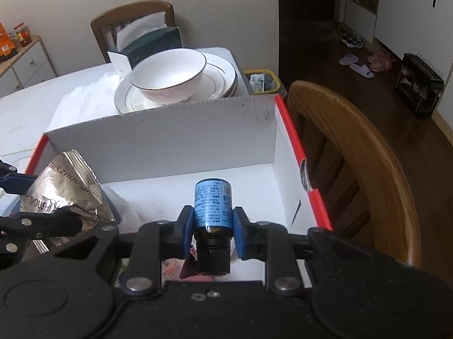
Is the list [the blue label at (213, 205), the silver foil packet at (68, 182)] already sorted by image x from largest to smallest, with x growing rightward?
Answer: yes
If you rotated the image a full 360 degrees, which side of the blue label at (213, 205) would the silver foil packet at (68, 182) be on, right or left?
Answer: left
